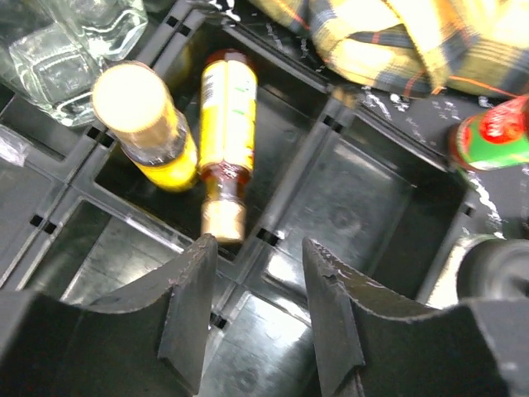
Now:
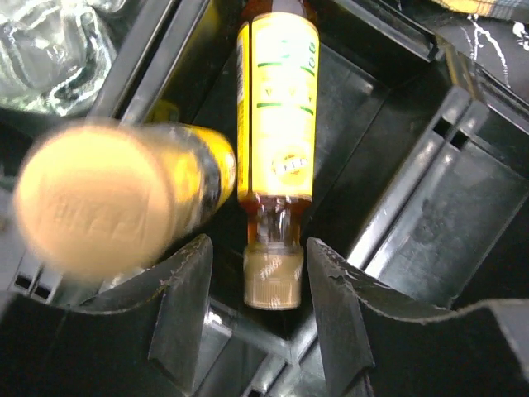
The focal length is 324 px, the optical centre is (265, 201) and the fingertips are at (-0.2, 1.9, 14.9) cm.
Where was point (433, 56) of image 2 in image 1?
[328, 91]
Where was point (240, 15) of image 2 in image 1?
[204, 62]
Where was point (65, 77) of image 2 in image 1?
[75, 96]
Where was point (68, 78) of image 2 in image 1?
[75, 98]
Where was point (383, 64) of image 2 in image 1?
[299, 98]
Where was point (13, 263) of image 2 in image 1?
[30, 205]
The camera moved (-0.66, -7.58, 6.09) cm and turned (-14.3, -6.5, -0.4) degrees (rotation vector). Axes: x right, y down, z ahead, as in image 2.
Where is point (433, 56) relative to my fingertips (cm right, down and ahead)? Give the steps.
Same point in image 1: (328, 91)
Lens distortion: small
Corrected for the turn = (328, 91) rotated by (14.3, 6.5, 0.4) degrees = (380, -15)
Parallax in y = -15 - 56 = -71 px
Pixels from centre = -15 - 201 = -216 px
Depth = (focal length * move down - pixels from centre * move ahead) / parallax = (324 * (-7.58) - (-216) * 6.09) / (-71) = (-2455.92 - (-1315.44)) / (-71) = -1140.48 / (-71) = 16.1 cm
Right of the camera ~ 8.5 cm
Down from the camera ~ -7.3 cm
Offset = (right, down, depth) - fingertips = (8.5, -7.3, 16.1) - (-0.2, 1.9, 14.9) = (8.7, -9.2, 1.2) cm
Between the fingers? no
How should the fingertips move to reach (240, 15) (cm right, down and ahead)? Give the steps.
Same point in image 1: (204, 62)
Lens distortion: small
Corrected for the turn = (204, 62) rotated by (14.3, 6.5, 0.4) degrees = (236, -45)
Parallax in y = -45 - 15 = -60 px
Pixels from centre = -45 - 201 = -246 px
Depth = (focal length * move down - pixels from centre * move ahead) / parallax = (324 * (-7.58) - (-246) * 6.09) / (-60) = (-2455.92 - (-1498.14)) / (-60) = -957.78 / (-60) = 16.0 cm
Right of the camera = (x - centre x) * depth / focal length = (240 - 265) * 16.0 / 324 = -1.2 cm
Down from the camera = (y - centre y) * depth / focal length = (15 - 201) * 16.0 / 324 = -9.2 cm
Offset = (right, down, depth) - fingertips = (-1.2, -9.2, 16.0) - (-0.2, 1.9, 14.9) = (-1.0, -11.1, 1.1) cm
Between the fingers? no
